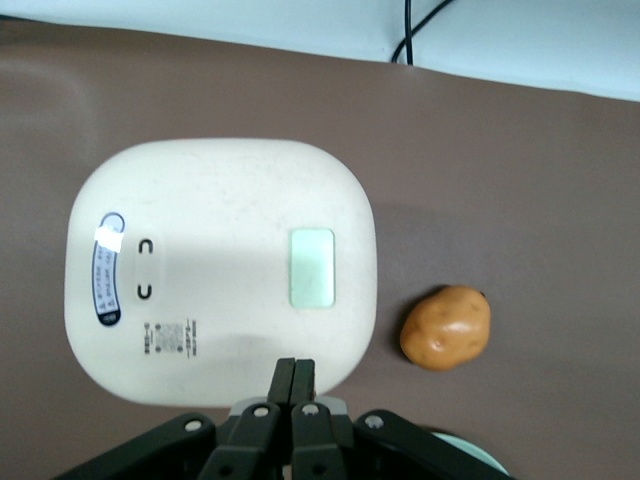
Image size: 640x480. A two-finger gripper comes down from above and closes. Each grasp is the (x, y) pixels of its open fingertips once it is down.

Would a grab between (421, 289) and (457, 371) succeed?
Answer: Yes

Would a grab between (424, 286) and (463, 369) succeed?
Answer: Yes

